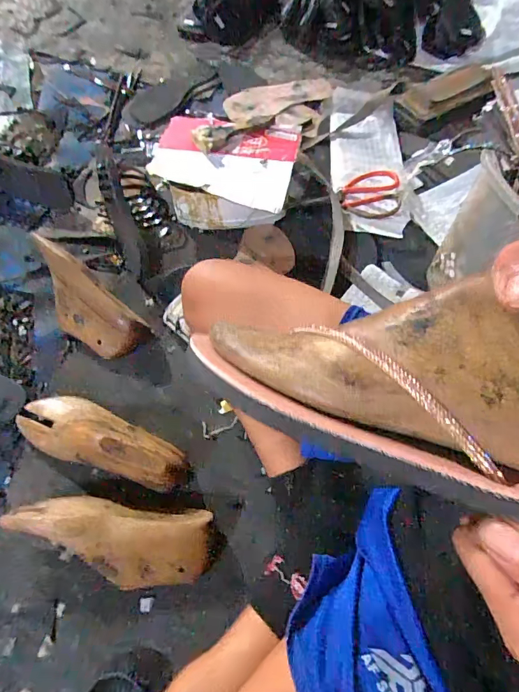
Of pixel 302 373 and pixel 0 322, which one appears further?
pixel 0 322

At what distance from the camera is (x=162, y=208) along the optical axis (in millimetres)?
690

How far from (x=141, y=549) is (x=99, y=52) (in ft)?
3.266

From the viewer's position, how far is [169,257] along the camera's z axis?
676 mm

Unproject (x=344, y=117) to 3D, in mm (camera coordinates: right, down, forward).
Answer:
(171, -460, 815)

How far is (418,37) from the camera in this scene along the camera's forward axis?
3.226 feet

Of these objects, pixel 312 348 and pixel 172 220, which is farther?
pixel 172 220

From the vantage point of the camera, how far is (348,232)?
2.252 ft

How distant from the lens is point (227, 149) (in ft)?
2.108

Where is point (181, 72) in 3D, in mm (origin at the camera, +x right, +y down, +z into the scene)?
(-167, -586, 866)

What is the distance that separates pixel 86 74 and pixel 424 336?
3.077ft

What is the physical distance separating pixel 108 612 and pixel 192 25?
44.47 inches

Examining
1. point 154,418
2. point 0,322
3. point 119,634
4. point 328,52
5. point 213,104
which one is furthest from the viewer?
point 328,52

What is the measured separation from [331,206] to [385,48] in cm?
61.2

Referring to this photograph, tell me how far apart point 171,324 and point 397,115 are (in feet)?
2.077

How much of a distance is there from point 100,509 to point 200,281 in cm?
29.3

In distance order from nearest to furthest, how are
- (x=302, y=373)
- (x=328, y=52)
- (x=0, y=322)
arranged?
(x=302, y=373) → (x=0, y=322) → (x=328, y=52)

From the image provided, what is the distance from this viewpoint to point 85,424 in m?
0.491

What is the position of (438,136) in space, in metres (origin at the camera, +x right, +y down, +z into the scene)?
(0.351, -0.410, 0.793)

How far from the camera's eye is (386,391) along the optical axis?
190 mm

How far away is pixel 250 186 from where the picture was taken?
613mm

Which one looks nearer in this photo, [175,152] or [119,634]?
[119,634]

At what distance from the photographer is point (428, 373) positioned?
18.9cm
